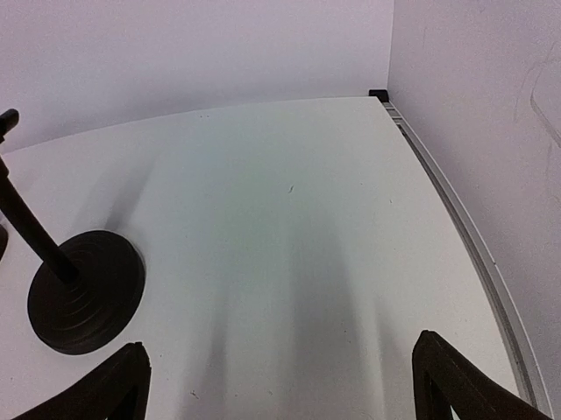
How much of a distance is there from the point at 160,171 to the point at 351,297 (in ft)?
0.787

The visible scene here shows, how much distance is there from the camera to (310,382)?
154 millimetres

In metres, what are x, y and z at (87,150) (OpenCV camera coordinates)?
(-0.275, -0.088, 0.378)

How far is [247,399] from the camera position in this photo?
0.149 meters

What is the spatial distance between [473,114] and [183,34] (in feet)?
1.243

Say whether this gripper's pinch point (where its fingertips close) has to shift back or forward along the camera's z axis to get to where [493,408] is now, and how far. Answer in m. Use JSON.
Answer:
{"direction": "back", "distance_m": 0.045}

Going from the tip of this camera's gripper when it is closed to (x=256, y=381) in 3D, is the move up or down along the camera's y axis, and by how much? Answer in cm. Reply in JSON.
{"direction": "down", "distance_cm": 4.8}

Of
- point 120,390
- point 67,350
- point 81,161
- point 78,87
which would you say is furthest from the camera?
point 78,87

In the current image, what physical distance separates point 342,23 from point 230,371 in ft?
1.418

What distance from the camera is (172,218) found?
26.1cm

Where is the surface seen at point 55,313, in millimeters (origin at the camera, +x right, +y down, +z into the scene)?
(-166, 78, 178)

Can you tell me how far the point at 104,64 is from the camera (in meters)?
0.383

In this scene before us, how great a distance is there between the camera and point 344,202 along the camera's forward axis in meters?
0.257

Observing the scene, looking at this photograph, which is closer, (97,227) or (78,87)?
(97,227)

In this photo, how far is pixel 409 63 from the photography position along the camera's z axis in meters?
0.336

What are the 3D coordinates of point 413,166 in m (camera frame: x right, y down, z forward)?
(0.143, -0.045, 0.286)

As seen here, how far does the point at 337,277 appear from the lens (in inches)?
8.02

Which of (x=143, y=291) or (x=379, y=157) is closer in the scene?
(x=143, y=291)

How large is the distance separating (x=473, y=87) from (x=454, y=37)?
0.195ft

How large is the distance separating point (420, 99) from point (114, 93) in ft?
1.494

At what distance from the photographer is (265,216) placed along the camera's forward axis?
0.253 metres

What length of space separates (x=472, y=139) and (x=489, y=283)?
0.430ft

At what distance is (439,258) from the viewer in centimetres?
20.4

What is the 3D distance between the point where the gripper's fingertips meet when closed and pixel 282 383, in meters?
0.078

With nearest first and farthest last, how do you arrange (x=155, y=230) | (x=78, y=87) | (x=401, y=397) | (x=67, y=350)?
(x=401, y=397) < (x=67, y=350) < (x=155, y=230) < (x=78, y=87)

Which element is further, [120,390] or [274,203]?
[274,203]

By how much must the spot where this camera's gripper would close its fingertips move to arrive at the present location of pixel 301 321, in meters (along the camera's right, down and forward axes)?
(0.018, 0.019, 0.090)
